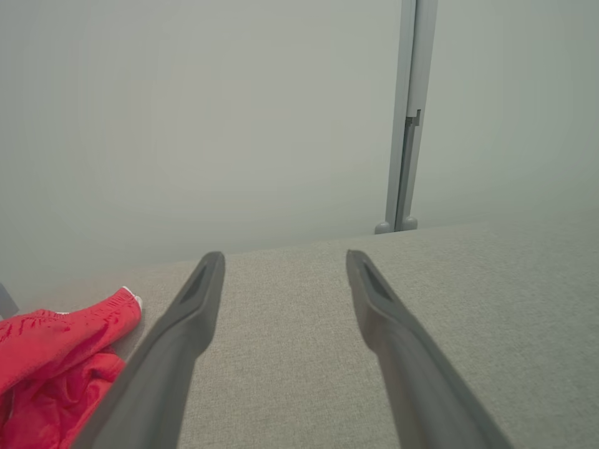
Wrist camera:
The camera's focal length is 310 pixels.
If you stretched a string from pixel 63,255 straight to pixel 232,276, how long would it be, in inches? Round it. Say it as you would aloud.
twenty-one inches
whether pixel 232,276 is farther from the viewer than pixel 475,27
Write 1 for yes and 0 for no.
0
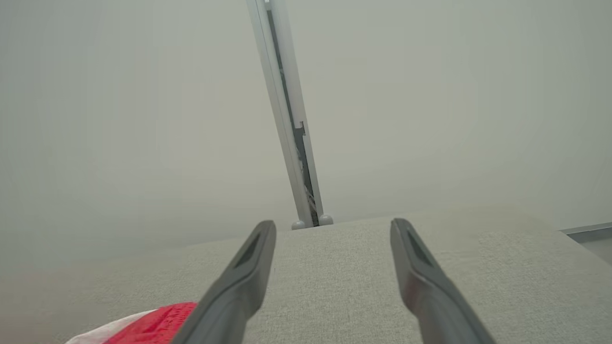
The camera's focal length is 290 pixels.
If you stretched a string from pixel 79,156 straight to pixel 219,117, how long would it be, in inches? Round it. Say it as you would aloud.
fourteen inches
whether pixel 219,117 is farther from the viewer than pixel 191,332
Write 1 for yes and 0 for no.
1
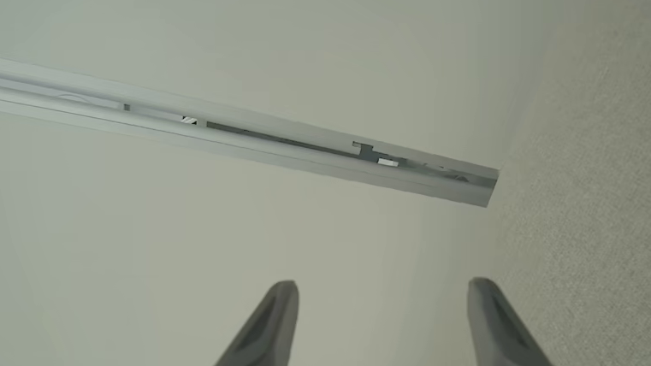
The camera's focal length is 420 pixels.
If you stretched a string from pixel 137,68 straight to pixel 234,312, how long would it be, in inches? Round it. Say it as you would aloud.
seventeen inches
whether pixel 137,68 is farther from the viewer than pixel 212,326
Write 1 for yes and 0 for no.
0
